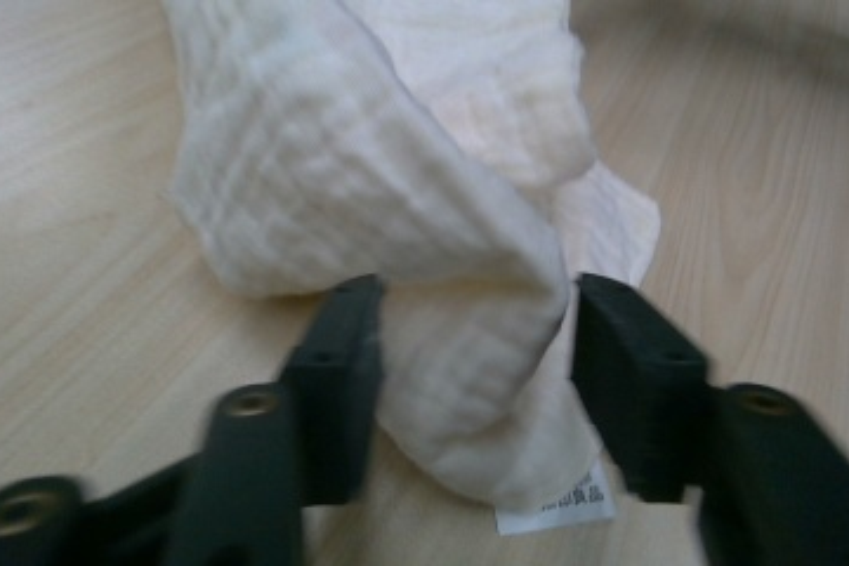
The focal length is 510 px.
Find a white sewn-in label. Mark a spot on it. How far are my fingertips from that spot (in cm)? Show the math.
Where the fingertips would meet: at (473, 317), depth ≈ 11.4 cm
White sewn-in label: at (555, 508), depth ≈ 11.5 cm
Ahead = object depth - fingertip depth = 11.5 - 11.4 = 0.1 cm
Right of the fingertips ≈ 1.9 cm
Down from the fingertips ≈ 4.3 cm
Distance = sqrt(ahead^2 + right^2 + down^2) = sqrt(0.1^2 + 1.9^2 + 4.3^2) = 4.7 cm
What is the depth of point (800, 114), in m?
0.242
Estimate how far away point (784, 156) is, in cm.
21.9
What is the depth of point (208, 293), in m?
0.133
